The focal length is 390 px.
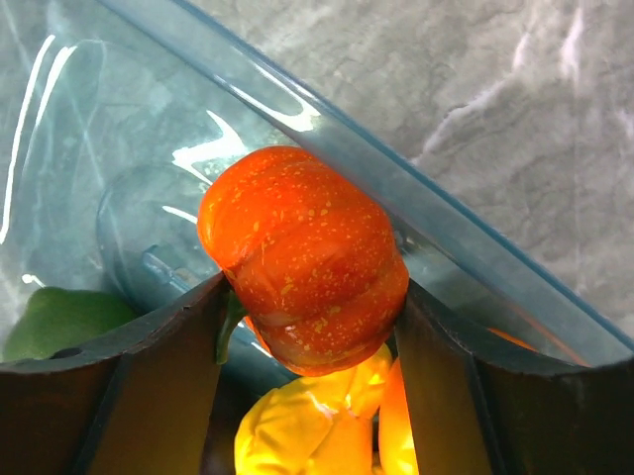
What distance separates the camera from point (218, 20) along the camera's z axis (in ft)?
0.52

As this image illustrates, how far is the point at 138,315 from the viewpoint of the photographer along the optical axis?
0.730 ft

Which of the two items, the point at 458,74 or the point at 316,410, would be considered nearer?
the point at 458,74

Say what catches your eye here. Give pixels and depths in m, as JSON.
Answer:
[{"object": "small orange pumpkin", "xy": [302, 252], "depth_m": 0.107}]

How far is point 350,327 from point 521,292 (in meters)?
0.10

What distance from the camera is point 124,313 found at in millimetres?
205

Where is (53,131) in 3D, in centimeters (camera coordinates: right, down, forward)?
(-14.2, -5.5, 20.2)

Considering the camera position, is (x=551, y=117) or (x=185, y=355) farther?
(x=551, y=117)

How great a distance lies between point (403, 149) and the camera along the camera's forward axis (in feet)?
0.52

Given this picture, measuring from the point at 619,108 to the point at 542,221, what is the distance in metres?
0.05

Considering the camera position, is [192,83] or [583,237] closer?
[583,237]

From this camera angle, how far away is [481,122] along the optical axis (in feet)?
0.48

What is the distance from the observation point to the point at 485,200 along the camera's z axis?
0.514 feet

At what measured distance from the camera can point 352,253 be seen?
0.11 meters

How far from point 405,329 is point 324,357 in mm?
31

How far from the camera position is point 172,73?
6.80 inches

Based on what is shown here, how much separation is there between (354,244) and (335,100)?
76 millimetres

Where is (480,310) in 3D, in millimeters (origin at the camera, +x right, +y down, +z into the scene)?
(70, 34, 174)
